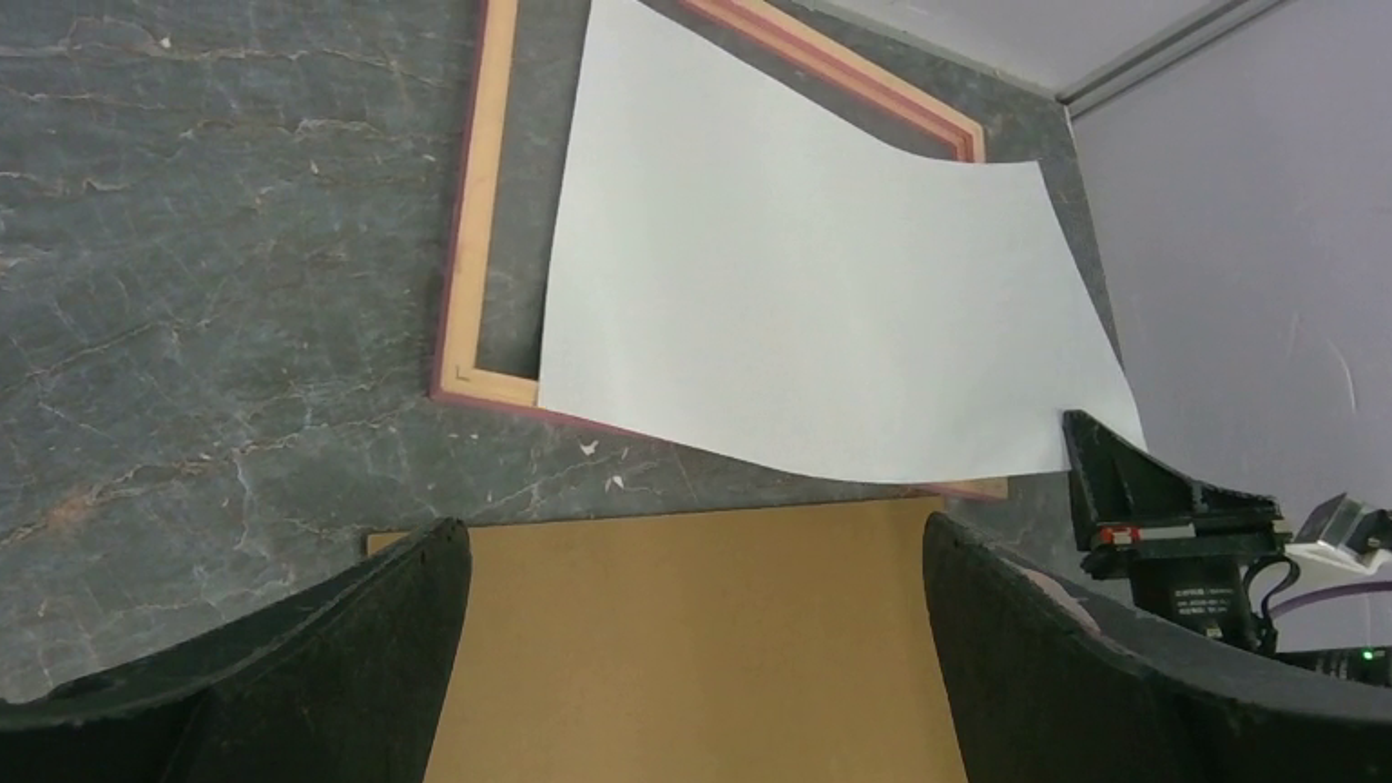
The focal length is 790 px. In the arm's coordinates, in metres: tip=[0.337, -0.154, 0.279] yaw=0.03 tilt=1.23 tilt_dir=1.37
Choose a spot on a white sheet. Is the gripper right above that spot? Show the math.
White sheet: pixel (821, 316)
Where the gripper would land: (391, 612)
Error right in the image ≈ 0.266 m
Error up in the image ≈ 0.209 m
Image right, in the arm's axes = (cos(yaw), sin(yaw)) = (cos(0.03), sin(0.03)) = (1.000, 0.030)
Image up, in the arm's axes = (-sin(yaw), cos(yaw)) = (-0.030, 1.000)
Move = error right · image right + error up · image up = 0.266 · (1.000, 0.030) + 0.209 · (-0.030, 1.000) = (0.260, 0.217) m
Goal = tip + move = (0.337, -0.154) + (0.260, 0.217) = (0.597, 0.063) m
Distance to move = √(0.260² + 0.217²) = 0.339 m
Lined up (within 0.02 m)? 0.339 ≥ 0.02, so no
